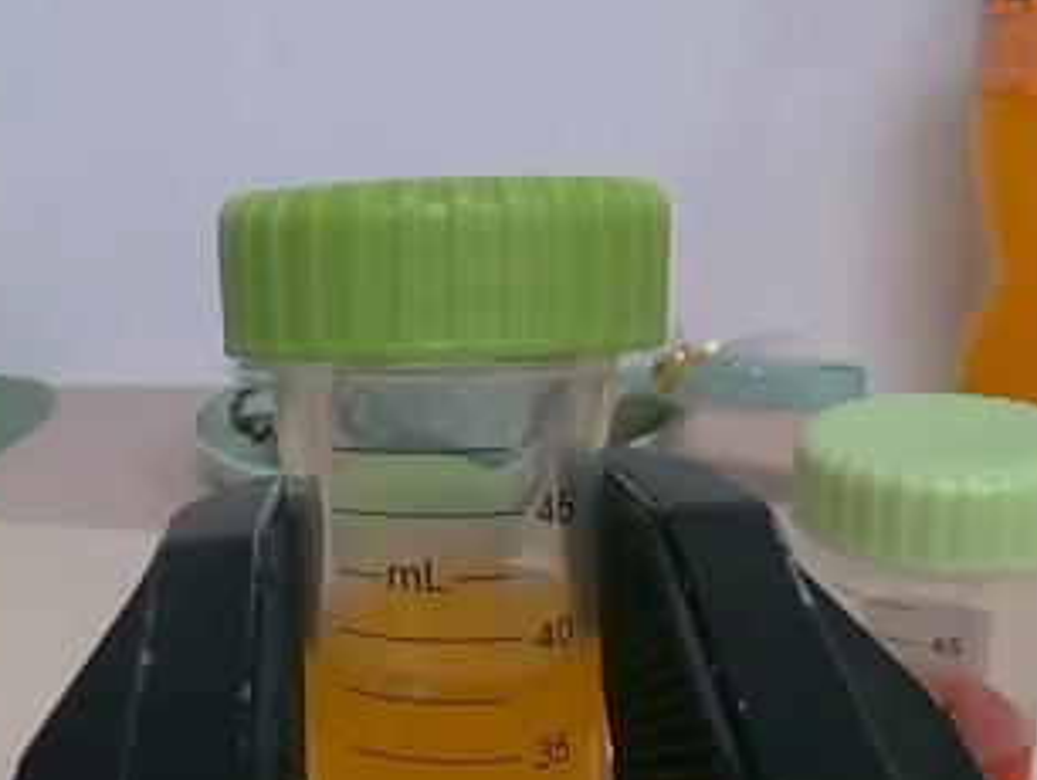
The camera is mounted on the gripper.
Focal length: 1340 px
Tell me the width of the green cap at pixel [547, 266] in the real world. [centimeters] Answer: ~1.2 centimeters
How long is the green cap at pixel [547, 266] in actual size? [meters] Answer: ~0.033 meters
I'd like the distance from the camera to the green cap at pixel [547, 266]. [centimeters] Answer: ~9.3 centimeters
